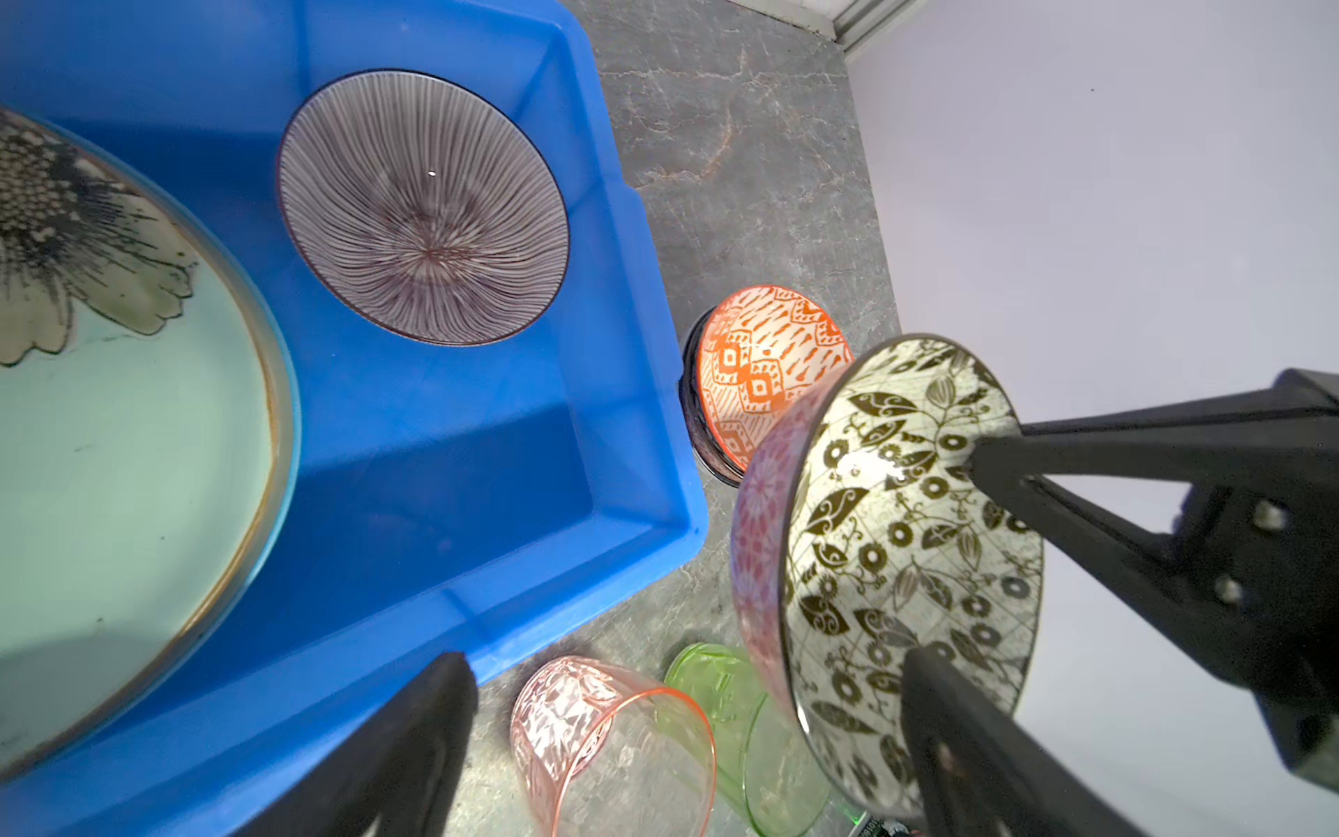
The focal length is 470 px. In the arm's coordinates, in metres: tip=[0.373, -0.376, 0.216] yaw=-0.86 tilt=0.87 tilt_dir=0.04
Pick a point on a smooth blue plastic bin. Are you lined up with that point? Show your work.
Smooth blue plastic bin: pixel (499, 501)
Going straight down, the gripper lands at: (461, 577)
Error right in the picture ≈ 0.021 m
Error up in the picture ≈ 0.035 m
Picture right, in the arm's axes = (cos(yaw), sin(yaw)) = (cos(-0.86), sin(-0.86)) = (0.652, -0.758)
Picture up, in the arm's axes = (-sin(yaw), cos(yaw)) = (0.758, 0.652)
Move = error right × picture right + error up × picture up = 0.021 × (0.652, -0.758) + 0.035 × (0.758, 0.652) = (0.040, 0.007) m
Target = tip + move = (0.373, -0.376) + (0.040, 0.007) = (0.413, -0.369) m
Length of the move = √(0.040² + 0.007²) = 0.041 m
Lined up (within 0.02 m)? 0.041 ≥ 0.02, so no
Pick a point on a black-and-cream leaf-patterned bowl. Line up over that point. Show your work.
Black-and-cream leaf-patterned bowl: pixel (420, 199)
Going straight down, the gripper lands at: (461, 577)
Error right in the picture ≈ -0.033 m
Error up in the picture ≈ 0.176 m
Picture right, in the arm's axes = (cos(yaw), sin(yaw)) = (cos(-0.86), sin(-0.86)) = (0.652, -0.758)
Picture up, in the arm's axes = (-sin(yaw), cos(yaw)) = (0.758, 0.652)
Move = error right × picture right + error up × picture up = -0.033 × (0.652, -0.758) + 0.176 × (0.758, 0.652) = (0.112, 0.140) m
Target = tip + move = (0.373, -0.376) + (0.112, 0.140) = (0.485, -0.236) m
Length of the move = √(0.112² + 0.140²) = 0.179 m
Already lined up (within 0.02 m)? 0.179 ≥ 0.02, so no
